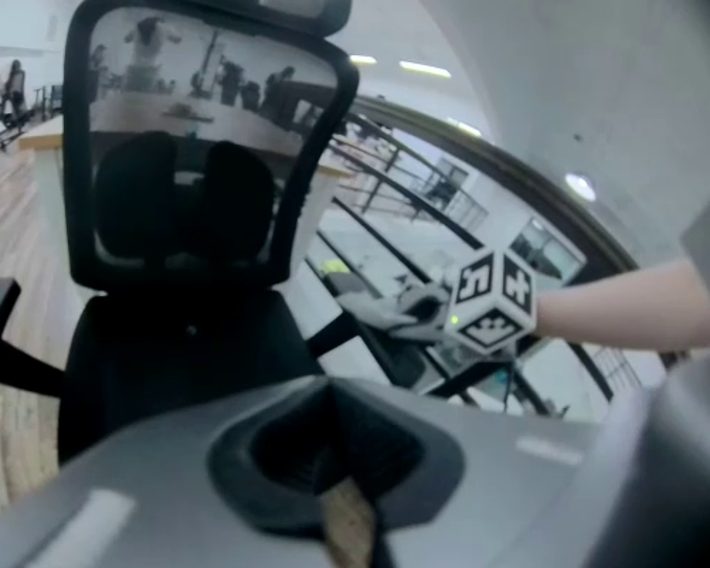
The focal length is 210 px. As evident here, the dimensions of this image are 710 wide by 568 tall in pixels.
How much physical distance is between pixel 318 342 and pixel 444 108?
5.33 m

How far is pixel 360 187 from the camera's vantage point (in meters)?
2.33

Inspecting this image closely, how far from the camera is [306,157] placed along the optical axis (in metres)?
0.37

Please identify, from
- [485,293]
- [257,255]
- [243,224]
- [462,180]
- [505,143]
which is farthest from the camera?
[462,180]

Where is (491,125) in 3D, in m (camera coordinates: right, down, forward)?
(2.376, -2.600, 2.784)

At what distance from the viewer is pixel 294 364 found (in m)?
0.42

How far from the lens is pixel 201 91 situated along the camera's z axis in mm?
200

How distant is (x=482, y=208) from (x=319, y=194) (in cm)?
507.1

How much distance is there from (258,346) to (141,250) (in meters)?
0.30

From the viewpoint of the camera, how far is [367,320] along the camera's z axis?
33.0 centimetres

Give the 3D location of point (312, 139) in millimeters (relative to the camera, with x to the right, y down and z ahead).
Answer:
(-77, -284, 357)

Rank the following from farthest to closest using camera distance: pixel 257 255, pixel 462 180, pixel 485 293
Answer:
pixel 462 180 → pixel 257 255 → pixel 485 293

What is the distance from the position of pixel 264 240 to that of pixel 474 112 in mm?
5058

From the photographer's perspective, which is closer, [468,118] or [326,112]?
[326,112]

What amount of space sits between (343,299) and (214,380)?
0.898 feet

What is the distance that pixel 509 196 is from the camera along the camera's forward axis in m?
4.23

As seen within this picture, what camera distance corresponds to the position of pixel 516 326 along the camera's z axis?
18.3cm

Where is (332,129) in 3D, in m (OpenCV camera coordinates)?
(-0.038, -0.306, 0.359)

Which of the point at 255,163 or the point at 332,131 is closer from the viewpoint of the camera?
the point at 255,163

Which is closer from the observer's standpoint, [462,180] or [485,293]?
[485,293]

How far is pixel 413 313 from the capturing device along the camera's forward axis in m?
0.32

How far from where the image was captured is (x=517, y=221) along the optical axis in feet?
13.98

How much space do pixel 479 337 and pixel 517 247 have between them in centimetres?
564.0
